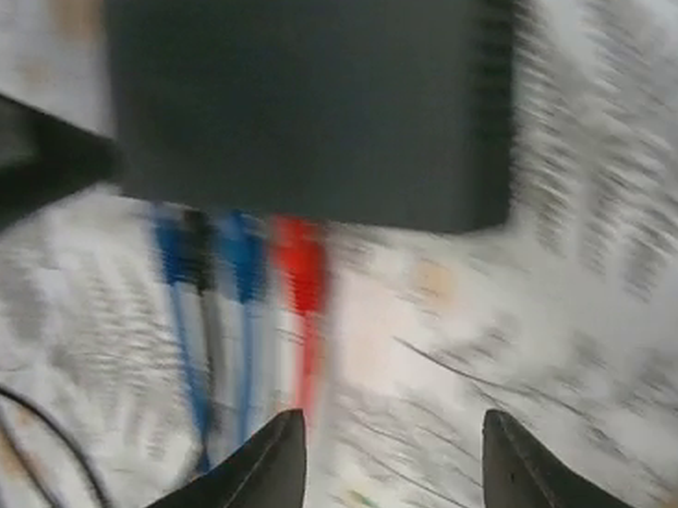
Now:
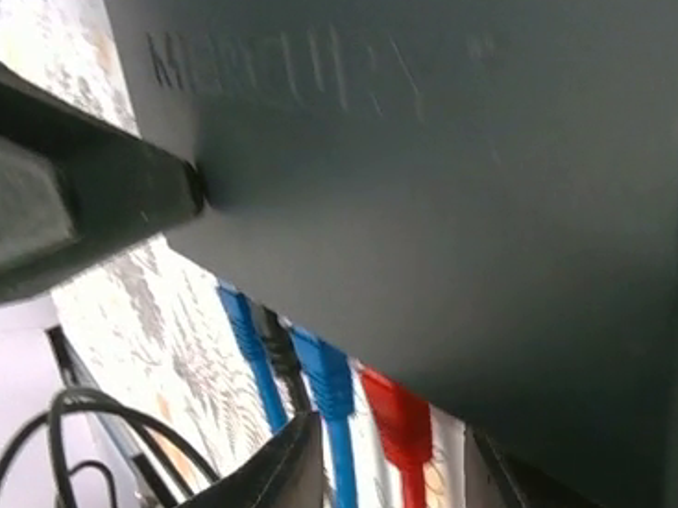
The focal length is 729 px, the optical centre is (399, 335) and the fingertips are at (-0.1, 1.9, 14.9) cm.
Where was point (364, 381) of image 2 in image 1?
[278, 254]
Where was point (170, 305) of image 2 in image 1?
[59, 295]
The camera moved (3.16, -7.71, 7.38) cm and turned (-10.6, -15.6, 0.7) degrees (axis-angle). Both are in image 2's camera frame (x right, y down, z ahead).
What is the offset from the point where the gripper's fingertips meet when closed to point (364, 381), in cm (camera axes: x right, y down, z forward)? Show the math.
Match in image 1: (278, 254)
Lens distortion: small
Without the rotation = (278, 254) rotated by (10.6, 15.6, -0.7) degrees = (476, 114)
Parallax in y = 114 - 381 = -267 px
Pixels from centre = 114 - 335 = -221 px
Depth = (focal length · move down - pixels from centre · move ahead) / parallax = (729 · (-7.71) - (-221) · 7.38) / (-267) = (-5620.59 - (-1630.98)) / (-267) = -3989.61 / (-267) = 14.9 cm
Right of the camera = (x - centre x) · depth / focal length = (364 - 399) · 14.9 / 729 = -0.7 cm
Down from the camera = (y - centre y) · depth / focal length = (381 - 335) · 14.9 / 729 = 0.9 cm
Offset = (right, down, depth) - fingertips = (-0.7, 0.9, 14.9) - (-0.1, 1.9, 14.9) = (-0.6, -1.0, 0.0) cm
If I closed now, would that point be between the fingertips? maybe
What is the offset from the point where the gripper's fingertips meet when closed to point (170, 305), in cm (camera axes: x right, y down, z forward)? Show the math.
Match in image 1: (59, 295)
Lens distortion: small
Without the rotation = (59, 295) rotated by (10.6, 15.6, -0.7) degrees = (272, 168)
Parallax in y = 168 - 305 = -137 px
Pixels from centre = 168 - 335 = -167 px
Depth = (focal length · move down - pixels from centre · move ahead) / parallax = (729 · (-7.71) - (-167) · 7.38) / (-137) = (-5620.59 - (-1232.46)) / (-137) = -4388.13 / (-137) = 32.0 cm
Right of the camera = (x - centre x) · depth / focal length = (170 - 399) · 32.0 / 729 = -10.1 cm
Down from the camera = (y - centre y) · depth / focal length = (305 - 335) · 32.0 / 729 = -1.3 cm
Offset = (right, down, depth) - fingertips = (-10.1, -1.3, 32.0) - (-0.1, 1.9, 14.9) = (-10.0, -3.2, 17.1) cm
If I closed now, would that point be between the fingertips? no
